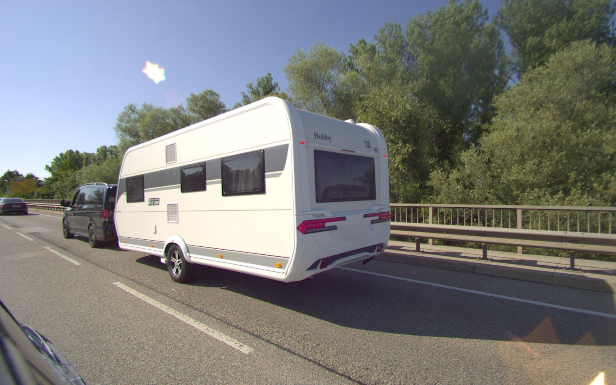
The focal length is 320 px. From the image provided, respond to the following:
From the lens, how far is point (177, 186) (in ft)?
17.5

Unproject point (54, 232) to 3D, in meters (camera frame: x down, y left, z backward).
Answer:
(1.65, 10.34, -13.31)

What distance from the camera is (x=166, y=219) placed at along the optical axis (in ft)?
18.6

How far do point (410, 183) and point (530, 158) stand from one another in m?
6.43

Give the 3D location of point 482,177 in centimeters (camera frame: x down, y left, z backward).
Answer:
(-40, -521, -930)

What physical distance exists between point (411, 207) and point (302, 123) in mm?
2189

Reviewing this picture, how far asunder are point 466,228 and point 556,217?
7.42 feet

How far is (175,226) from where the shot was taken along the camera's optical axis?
541cm

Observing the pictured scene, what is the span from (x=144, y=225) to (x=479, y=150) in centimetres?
870

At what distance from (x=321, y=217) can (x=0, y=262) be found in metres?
8.16

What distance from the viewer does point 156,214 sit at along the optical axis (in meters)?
5.95

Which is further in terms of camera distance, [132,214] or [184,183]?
[132,214]

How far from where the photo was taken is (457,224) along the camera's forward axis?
20.3 ft

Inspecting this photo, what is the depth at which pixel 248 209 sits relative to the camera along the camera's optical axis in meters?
4.13

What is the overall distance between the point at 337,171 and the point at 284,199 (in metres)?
0.73

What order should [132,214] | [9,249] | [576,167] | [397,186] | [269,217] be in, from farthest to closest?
[9,249] → [576,167] → [132,214] → [397,186] → [269,217]

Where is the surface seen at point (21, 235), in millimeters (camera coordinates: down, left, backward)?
(1636, 10615, -12078)

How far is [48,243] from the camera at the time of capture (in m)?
9.90

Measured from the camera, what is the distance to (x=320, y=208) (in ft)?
10.9

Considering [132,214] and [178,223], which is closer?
[178,223]

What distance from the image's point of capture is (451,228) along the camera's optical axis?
6.31 m

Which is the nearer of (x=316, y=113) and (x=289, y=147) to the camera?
(x=316, y=113)

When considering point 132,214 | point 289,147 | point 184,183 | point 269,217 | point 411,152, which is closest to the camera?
point 289,147
